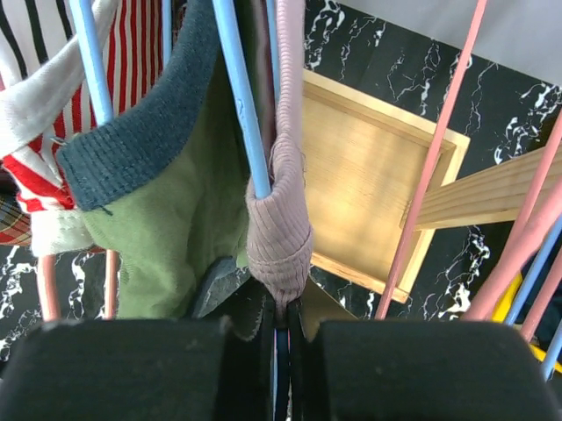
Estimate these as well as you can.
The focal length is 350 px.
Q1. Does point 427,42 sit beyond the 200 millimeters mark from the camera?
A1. yes

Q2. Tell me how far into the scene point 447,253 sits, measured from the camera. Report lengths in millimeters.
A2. Point 447,253 is at a depth of 494 millimeters.

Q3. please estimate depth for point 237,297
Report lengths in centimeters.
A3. Seen from the camera, point 237,297 lies at a depth of 9.5 centimeters.

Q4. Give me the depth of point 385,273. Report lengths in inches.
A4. In camera coordinates, point 385,273 has a depth of 19.1 inches.

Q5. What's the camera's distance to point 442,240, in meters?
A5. Point 442,240 sits 0.496 meters from the camera.

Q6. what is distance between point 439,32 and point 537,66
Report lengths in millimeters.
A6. distance from point 439,32 to point 537,66 is roughly 150 millimeters

